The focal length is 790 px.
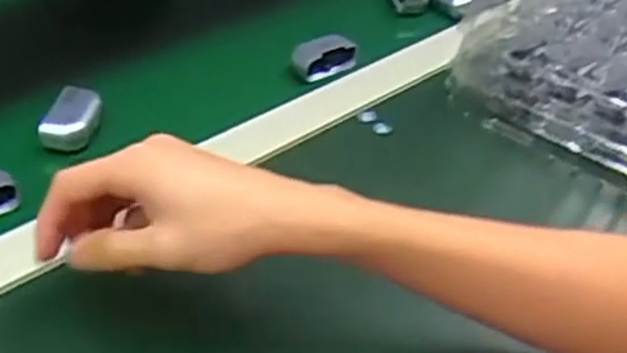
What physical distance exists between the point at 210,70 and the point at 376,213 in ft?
1.298

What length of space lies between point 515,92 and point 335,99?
141 millimetres

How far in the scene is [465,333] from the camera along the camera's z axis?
0.453m

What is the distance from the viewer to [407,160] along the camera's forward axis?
607 mm

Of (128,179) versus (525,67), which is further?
(525,67)

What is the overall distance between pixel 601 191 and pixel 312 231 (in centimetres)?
29.1

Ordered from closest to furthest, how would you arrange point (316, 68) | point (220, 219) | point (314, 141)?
point (220, 219), point (314, 141), point (316, 68)

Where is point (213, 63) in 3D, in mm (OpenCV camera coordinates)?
(-96, -107, 751)

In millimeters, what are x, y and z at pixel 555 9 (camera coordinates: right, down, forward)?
(200, -137, 670)

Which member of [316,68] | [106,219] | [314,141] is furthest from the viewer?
[316,68]

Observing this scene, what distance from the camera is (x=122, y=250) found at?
391 mm

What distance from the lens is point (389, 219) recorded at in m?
0.397

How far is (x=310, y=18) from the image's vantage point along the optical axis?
794mm

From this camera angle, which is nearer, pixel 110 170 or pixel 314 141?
pixel 110 170

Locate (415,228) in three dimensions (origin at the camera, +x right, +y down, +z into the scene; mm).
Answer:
(51, 26, 394)

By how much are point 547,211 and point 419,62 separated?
19.2cm

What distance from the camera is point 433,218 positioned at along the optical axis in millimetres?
405

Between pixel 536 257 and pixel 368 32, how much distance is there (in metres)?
0.426

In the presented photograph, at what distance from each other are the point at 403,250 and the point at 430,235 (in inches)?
0.63

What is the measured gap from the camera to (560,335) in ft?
1.318

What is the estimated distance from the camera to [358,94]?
66.5 centimetres

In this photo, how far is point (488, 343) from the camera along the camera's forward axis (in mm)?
456

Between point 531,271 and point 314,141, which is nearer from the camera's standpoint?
point 531,271
